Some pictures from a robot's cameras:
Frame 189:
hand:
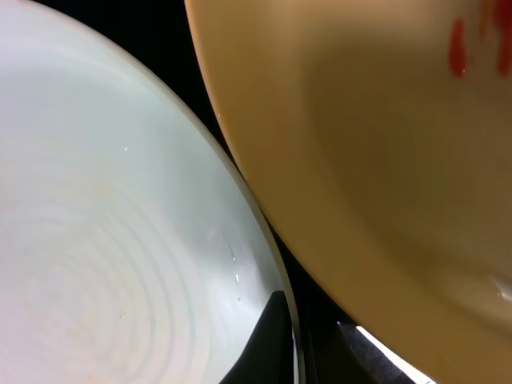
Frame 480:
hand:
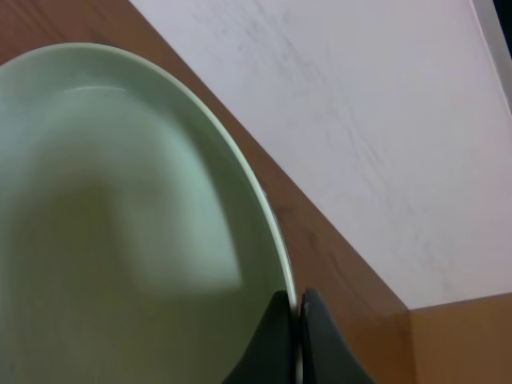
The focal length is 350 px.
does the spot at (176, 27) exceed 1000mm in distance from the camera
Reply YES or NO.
NO

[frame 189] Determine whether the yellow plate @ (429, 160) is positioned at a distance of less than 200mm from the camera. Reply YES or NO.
YES

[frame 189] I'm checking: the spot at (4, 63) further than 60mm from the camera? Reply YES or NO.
YES

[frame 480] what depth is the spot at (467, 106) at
roughly 472mm

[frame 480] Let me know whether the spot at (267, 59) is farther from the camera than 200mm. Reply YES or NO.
YES

